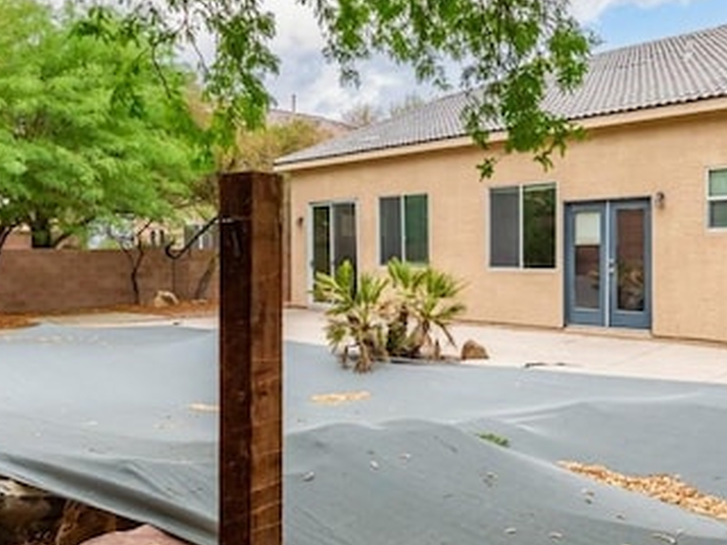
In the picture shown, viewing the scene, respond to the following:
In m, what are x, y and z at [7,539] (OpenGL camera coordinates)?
(-1.38, -1.05, -2.84)

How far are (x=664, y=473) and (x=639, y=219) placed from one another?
19.8ft

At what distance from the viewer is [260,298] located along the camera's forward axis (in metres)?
1.77

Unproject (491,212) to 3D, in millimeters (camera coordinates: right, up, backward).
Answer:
(1974, 910, -9935)

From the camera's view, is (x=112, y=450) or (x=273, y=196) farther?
(x=112, y=450)

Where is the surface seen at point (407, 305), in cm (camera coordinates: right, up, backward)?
(45, -31, -634)

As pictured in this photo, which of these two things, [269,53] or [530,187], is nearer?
[269,53]

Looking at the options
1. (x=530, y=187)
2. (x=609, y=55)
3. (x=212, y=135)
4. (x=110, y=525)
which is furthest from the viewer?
(x=609, y=55)

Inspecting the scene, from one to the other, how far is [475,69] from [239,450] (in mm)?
2382

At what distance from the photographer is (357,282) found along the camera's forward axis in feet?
22.1

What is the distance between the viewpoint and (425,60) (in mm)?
3516

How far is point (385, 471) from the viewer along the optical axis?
237cm

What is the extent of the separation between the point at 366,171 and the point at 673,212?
18.3 feet

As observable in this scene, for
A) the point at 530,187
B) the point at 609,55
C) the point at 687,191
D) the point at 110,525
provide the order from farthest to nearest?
1. the point at 609,55
2. the point at 530,187
3. the point at 687,191
4. the point at 110,525

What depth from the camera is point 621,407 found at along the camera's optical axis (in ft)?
12.3

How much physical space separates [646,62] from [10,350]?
388 inches

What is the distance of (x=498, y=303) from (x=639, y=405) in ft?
20.0

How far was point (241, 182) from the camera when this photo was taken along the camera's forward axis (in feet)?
5.79

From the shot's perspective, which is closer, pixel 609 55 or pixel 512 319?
pixel 512 319

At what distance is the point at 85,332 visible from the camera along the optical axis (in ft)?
25.8

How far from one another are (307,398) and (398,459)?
2.30 meters

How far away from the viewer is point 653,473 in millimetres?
2890

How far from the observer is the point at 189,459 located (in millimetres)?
2624
